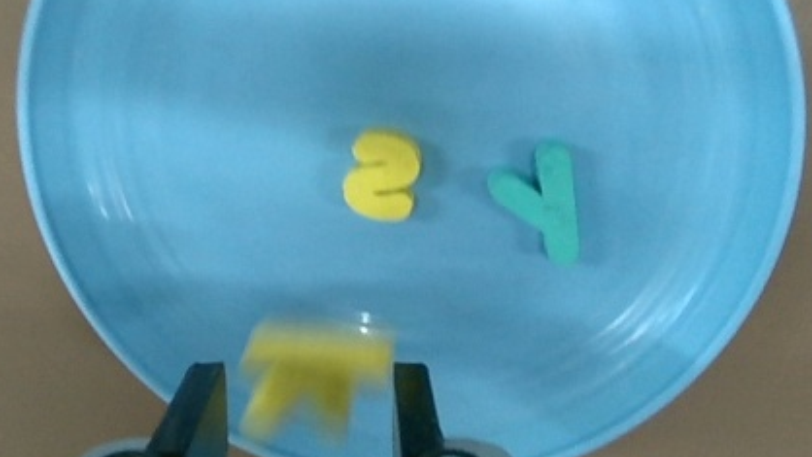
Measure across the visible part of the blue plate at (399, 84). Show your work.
True size ≈ 19.2 cm
Edges: (31, 8), (800, 168)
Size in pixels = sqrt((800 - 31)^2 + (168 - 8)^2) = 785 px
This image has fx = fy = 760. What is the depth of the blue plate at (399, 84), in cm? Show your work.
Depth = focal length * true size / size in pixels = 760 * 19.2 / 785 = 18.6 cm
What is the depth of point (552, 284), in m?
0.215
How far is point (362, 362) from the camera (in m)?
0.196
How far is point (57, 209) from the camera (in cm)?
20.6
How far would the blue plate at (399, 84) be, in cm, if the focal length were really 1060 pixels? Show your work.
Depth = focal length * true size / size in pixels = 1060 * 19.2 / 785 = 25.9 cm
